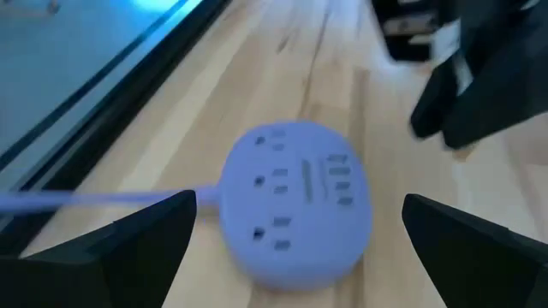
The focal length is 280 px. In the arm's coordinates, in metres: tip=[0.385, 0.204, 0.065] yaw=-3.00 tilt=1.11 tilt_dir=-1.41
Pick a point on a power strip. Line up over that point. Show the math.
Power strip: at (295, 192)
Going straight down, the gripper lands at: (301, 250)
Gap right in the image: about 0.000 m
Gap up in the image: about 0.033 m
Image right, in the arm's axes = (cos(yaw), sin(yaw)) = (cos(-3.00), sin(-3.00)) = (-0.990, -0.141)
Image up, in the arm's axes = (-sin(yaw), cos(yaw)) = (0.141, -0.990)
Move = gap right * image right + gap up * image up = 0.000 * (-0.990, -0.141) + 0.033 * (0.141, -0.990) = (0.005, -0.033) m
Goal = tip + move = (0.385, 0.204) + (0.005, -0.033) = (0.390, 0.171) m
Length of the move = sqrt(0.005^2 + (-0.033)^2) = 0.033 m
Lined up before the move (within 0.02 m)? 0.033 >= 0.02, so no
